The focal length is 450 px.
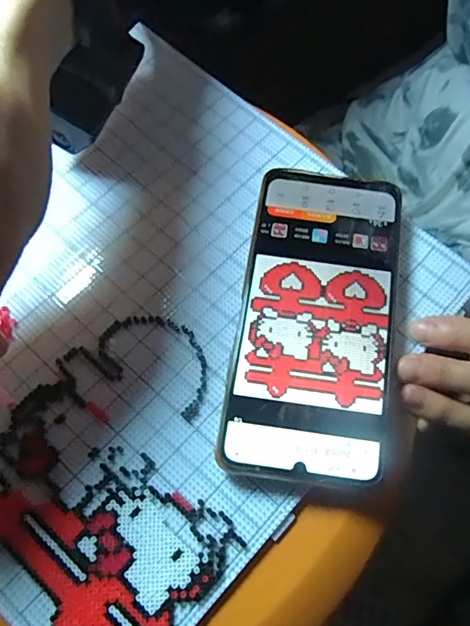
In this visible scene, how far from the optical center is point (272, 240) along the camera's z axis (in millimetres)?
248

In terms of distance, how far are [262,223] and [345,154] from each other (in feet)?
0.81

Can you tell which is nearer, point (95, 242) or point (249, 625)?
point (249, 625)

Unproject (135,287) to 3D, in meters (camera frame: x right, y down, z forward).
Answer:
(-0.053, -0.013, 0.253)

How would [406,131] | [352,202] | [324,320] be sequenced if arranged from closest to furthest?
[324,320] < [352,202] < [406,131]

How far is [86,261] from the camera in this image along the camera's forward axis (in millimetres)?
263

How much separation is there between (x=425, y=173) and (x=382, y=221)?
190 mm

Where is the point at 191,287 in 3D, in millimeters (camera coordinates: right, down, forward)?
(-23, -13, 253)

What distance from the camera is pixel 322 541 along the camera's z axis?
0.20 metres

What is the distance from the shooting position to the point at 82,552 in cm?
19.8

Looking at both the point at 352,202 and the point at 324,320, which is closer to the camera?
the point at 324,320

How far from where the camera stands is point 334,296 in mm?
233

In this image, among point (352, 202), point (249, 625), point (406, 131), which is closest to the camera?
point (249, 625)

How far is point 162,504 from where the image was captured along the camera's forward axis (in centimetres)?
20.6

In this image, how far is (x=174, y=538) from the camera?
20.0 centimetres

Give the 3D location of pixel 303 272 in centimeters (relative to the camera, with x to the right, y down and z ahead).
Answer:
(3.6, -2.1, 24.0)

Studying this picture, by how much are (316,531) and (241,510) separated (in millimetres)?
36

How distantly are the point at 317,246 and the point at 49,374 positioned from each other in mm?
153

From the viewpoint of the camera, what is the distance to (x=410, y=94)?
44.6cm

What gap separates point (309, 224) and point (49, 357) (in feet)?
0.50

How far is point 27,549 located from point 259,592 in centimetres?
10.6

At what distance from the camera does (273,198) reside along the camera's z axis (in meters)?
0.26

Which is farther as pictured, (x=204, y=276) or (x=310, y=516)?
(x=204, y=276)
